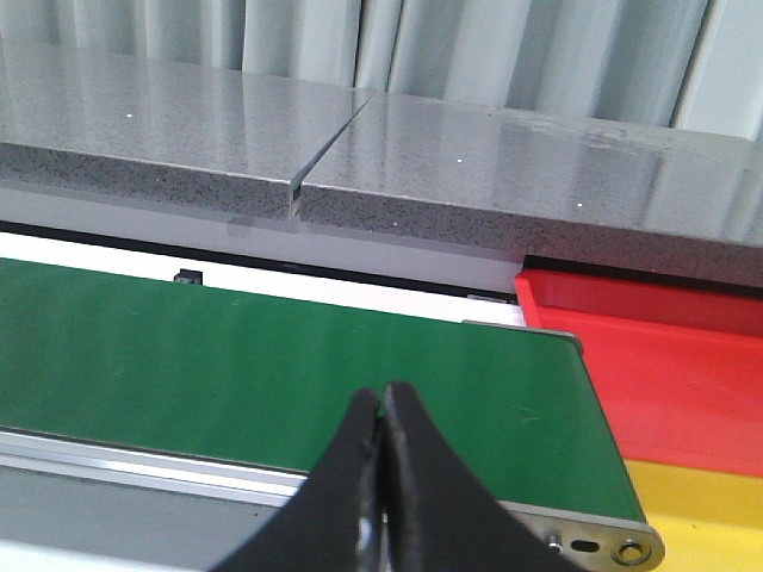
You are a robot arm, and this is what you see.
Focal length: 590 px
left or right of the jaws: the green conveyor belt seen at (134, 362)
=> Left.
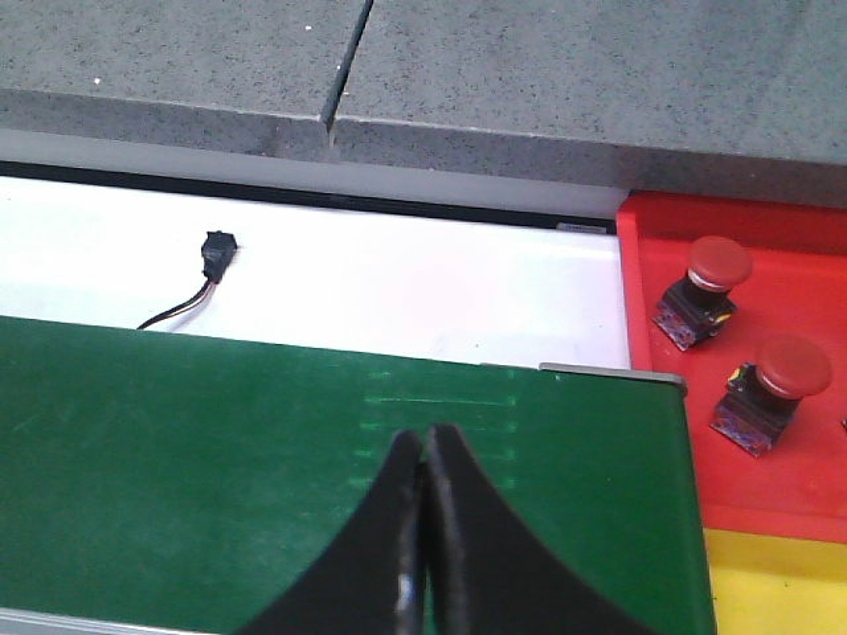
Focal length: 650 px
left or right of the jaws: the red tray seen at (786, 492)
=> Right.
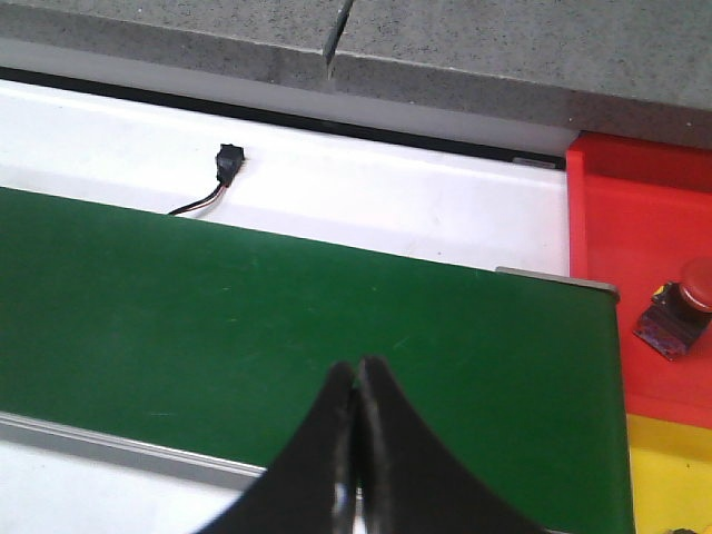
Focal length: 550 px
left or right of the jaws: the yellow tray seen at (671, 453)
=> Right.
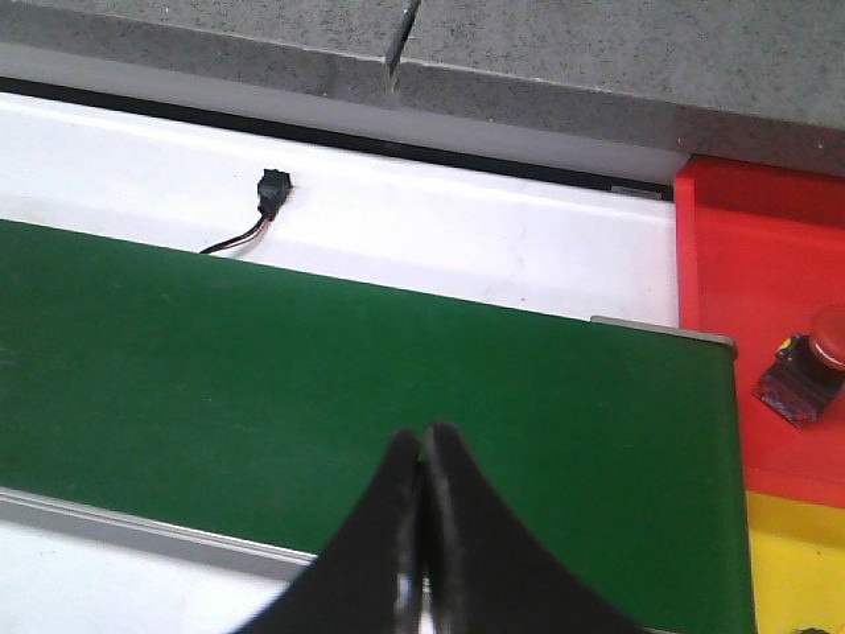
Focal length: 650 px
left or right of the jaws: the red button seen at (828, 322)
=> Right.
